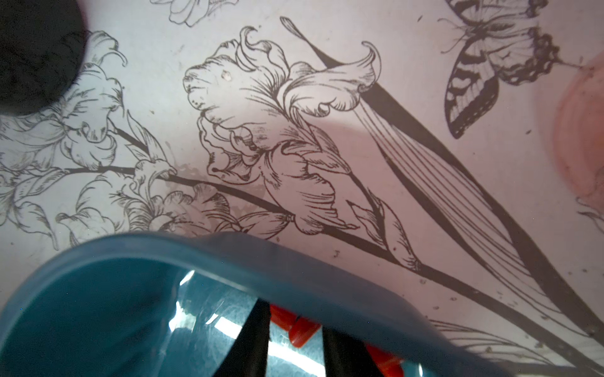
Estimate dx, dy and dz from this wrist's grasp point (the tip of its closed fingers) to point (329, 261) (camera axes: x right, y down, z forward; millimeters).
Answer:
(17, -13, 17)

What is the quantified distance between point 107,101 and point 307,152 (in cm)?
12.7

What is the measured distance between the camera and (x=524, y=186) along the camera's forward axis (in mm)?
103

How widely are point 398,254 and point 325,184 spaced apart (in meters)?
0.050

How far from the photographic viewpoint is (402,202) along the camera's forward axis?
109 mm

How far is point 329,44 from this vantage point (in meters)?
0.115

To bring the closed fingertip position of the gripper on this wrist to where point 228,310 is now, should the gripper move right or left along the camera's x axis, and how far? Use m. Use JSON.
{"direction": "left", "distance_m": 0.037}

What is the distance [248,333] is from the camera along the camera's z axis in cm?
7.1

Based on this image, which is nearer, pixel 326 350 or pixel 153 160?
pixel 326 350

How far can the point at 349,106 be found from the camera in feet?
0.372

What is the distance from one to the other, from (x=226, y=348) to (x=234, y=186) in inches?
3.21

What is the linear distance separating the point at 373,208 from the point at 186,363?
129 millimetres

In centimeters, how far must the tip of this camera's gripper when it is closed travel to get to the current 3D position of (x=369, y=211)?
5.5

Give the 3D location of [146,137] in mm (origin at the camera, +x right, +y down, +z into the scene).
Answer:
(-90, -26, 127)

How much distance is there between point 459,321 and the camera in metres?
0.105

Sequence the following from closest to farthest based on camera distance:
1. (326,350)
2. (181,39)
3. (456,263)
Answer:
(326,350) → (456,263) → (181,39)

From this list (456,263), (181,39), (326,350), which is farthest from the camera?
(181,39)

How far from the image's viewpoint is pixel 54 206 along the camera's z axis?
0.437 feet

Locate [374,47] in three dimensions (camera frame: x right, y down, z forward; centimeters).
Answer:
(4.2, -6.8, 11.3)

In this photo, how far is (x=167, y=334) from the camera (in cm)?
11.7

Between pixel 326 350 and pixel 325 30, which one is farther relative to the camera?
pixel 325 30

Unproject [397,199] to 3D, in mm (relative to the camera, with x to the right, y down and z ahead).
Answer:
(52, 7, 109)

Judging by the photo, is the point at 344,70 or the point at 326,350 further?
the point at 344,70

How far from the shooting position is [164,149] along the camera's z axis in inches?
4.93

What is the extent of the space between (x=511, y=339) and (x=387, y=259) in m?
0.066

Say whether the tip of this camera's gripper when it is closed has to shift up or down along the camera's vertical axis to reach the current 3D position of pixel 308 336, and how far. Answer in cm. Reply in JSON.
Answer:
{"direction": "down", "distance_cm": 2.0}

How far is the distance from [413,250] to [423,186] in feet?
0.101
